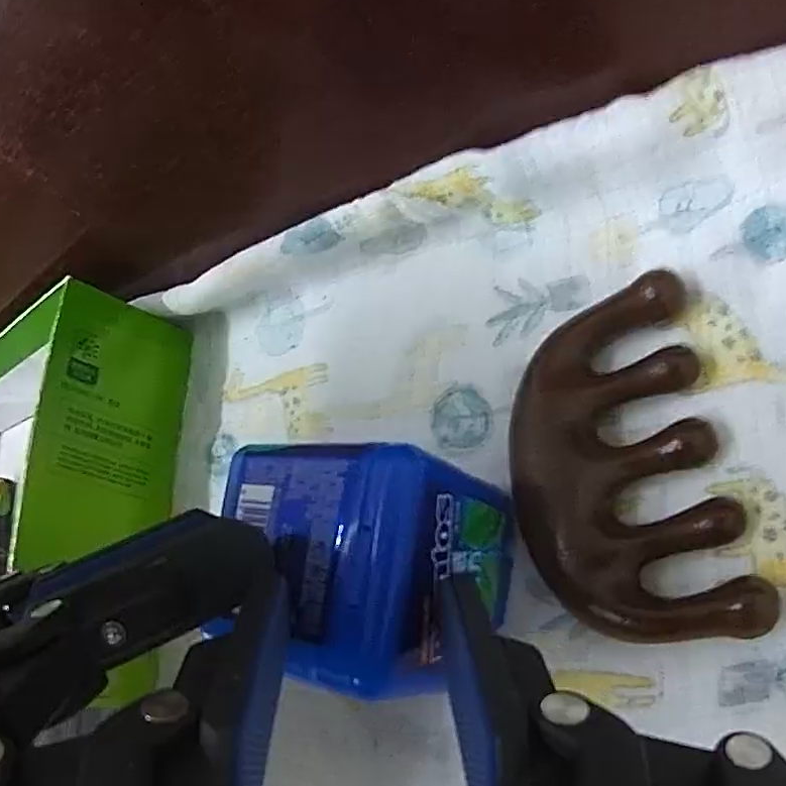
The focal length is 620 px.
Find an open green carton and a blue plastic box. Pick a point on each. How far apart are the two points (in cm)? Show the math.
Open green carton: at (111, 423), depth ≈ 23.3 cm
Blue plastic box: at (353, 514), depth ≈ 12.1 cm
Difference across the image ≈ 10.2 cm
Depth difference = 23.3 - 12.1 = 11.2 cm
Total distance = sqrt(difference across the image^2 + depth difference^2) = sqrt(10.2^2 + 11.2^2) = 15.1 cm
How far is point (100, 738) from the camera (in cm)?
6.9
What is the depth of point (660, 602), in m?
0.122
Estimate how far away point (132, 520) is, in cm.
23.4
